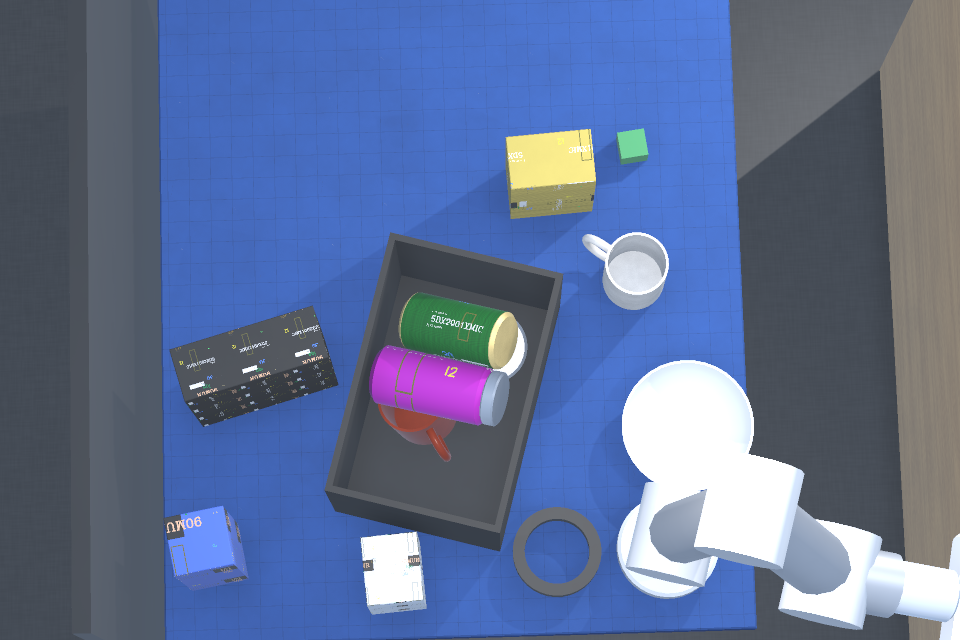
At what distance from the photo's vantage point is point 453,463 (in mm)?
3587

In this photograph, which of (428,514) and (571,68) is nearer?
(428,514)

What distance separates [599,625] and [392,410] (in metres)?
0.35

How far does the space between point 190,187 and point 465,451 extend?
0.46m

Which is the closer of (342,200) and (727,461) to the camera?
(727,461)

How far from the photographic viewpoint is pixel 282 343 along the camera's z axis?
339.9cm

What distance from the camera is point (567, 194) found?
352.9 cm

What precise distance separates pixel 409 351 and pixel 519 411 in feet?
0.71

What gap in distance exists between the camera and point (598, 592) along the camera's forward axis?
140.29 inches

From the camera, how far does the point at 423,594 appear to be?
135.89 inches

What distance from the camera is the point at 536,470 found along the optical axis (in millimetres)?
3588

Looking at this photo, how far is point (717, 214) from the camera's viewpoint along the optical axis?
3.64 metres

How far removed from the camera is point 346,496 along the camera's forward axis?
11.061 feet

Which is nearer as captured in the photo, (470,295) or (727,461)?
(727,461)

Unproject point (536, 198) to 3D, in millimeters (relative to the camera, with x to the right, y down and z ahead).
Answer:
(66, -141, 3535)

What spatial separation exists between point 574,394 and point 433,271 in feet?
0.75

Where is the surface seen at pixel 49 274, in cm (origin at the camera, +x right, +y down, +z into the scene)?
(-63.8, -6.7, 450.2)

